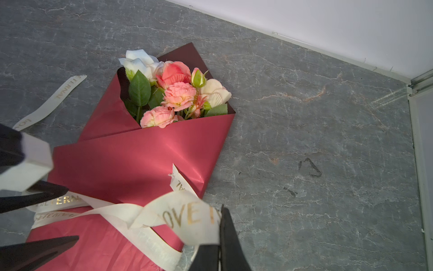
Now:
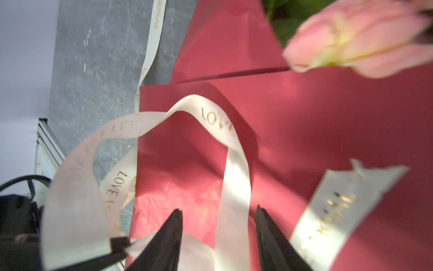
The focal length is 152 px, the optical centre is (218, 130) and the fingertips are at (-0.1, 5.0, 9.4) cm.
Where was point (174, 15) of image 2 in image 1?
[78, 102]
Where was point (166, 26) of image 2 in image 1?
[69, 107]
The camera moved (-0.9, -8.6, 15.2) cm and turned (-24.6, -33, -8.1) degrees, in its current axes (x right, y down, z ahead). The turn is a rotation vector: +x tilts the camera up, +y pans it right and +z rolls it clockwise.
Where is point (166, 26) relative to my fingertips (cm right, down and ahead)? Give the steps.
Same point in image 1: (69, 107)
Lens distortion: small, but non-square pixels can throw off triangulation
Depth ≈ 21.0 cm
Right of the camera ≈ -7.2 cm
Down from the camera ≈ -13.4 cm
Offset = (right, down, depth) - fingertips = (-7.2, -13.4, 21.0) - (-0.1, 5.0, 9.4) = (-7.1, -18.4, 11.6) cm
Between the fingers? no
